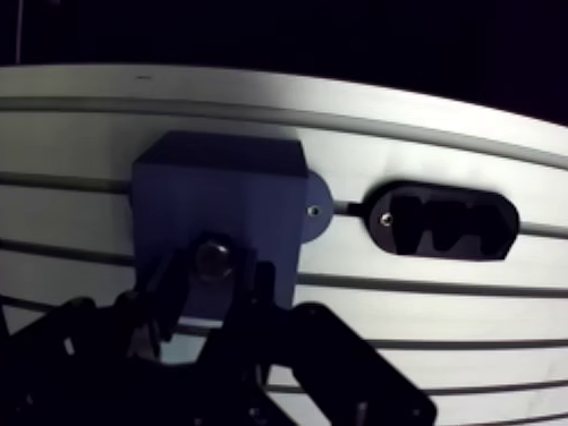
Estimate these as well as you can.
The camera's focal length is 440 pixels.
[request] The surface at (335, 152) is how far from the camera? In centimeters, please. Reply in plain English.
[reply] About 24.4 centimetres from the camera.
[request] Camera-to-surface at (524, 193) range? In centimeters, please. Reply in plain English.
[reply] 25.3 centimetres.
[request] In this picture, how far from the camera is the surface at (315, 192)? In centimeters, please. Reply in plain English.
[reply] Maybe 23.5 centimetres.
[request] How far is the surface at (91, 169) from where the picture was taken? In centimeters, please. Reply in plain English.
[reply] Somewhere near 24.6 centimetres.
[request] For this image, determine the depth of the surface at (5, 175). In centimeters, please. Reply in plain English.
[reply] Roughly 25.4 centimetres.
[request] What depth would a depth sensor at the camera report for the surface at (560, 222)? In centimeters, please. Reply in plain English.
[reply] Around 26.1 centimetres.
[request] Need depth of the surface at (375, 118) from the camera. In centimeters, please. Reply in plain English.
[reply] 23.6 centimetres or so.
